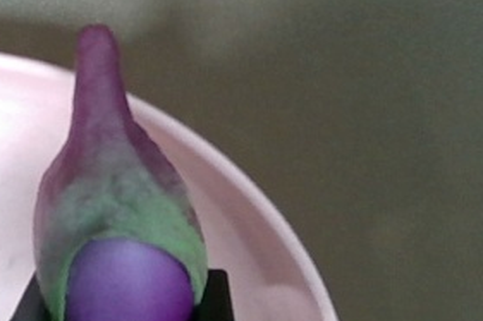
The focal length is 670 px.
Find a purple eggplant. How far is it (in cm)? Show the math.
Pixel: (119, 244)
Opposite edges: (35, 254), (205, 254)
Span in the image = 205 - 35 = 170 px
Physical span ≈ 3.5 cm
Distance = focal length * physical span / span in the image = 670 * 3.5 / 170 = 13.8 cm
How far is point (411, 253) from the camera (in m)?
0.18
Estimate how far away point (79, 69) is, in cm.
13.8
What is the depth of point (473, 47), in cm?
17.2
